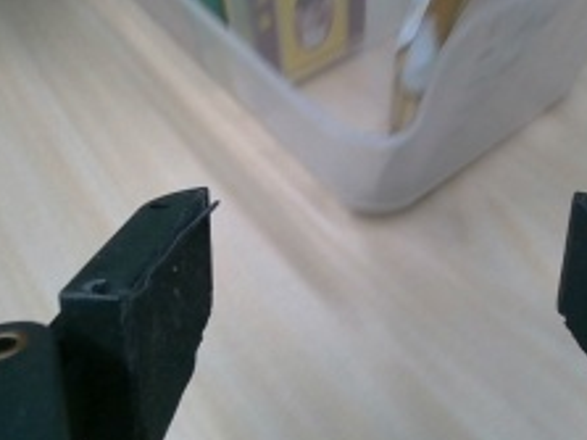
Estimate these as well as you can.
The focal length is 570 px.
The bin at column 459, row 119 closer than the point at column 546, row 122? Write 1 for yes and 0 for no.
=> 1
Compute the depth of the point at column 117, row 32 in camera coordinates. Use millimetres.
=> about 288 mm
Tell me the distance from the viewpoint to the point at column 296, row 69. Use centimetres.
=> about 24.6 cm
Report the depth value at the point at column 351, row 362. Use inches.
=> about 7.3 in
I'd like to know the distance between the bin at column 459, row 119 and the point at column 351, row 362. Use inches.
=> about 3.3 in
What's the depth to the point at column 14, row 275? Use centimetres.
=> about 21.3 cm
